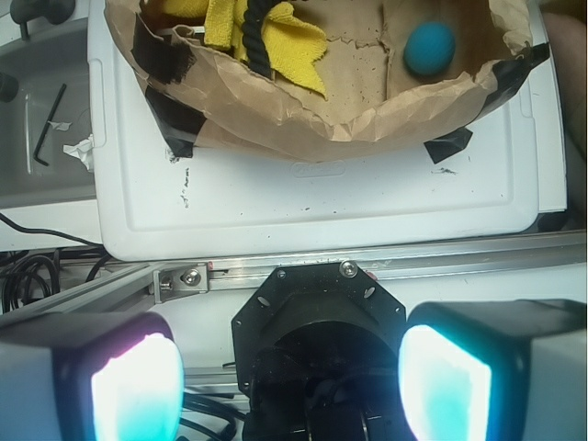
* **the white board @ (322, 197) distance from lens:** 0.281 m
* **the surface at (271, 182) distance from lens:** 0.283 m
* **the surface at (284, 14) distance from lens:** 0.259 m
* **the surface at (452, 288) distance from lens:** 0.272 m
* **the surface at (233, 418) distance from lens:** 0.271 m
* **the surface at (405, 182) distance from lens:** 0.279 m
